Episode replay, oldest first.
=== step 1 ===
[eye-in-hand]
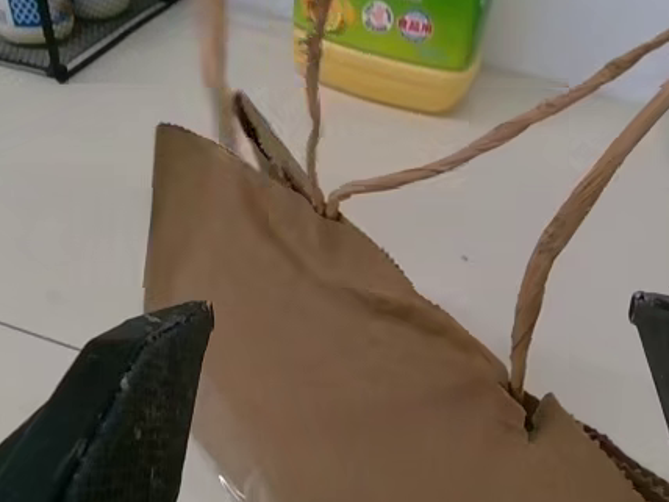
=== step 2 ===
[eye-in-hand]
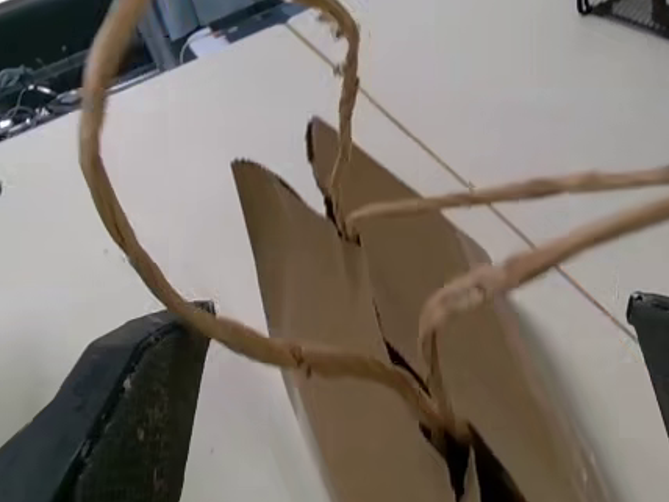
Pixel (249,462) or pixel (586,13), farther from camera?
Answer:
Pixel (586,13)
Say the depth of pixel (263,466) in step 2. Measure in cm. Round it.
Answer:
26 cm
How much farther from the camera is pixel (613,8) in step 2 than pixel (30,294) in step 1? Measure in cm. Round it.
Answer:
19 cm
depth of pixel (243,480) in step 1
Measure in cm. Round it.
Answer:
21 cm
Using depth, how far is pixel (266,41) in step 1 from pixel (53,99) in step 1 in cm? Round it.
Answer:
18 cm
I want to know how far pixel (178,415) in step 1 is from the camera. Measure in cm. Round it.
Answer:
9 cm
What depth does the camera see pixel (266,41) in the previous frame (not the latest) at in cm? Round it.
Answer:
53 cm
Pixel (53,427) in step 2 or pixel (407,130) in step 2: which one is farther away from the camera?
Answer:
Pixel (407,130) in step 2
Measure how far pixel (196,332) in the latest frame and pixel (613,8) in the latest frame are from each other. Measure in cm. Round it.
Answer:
50 cm
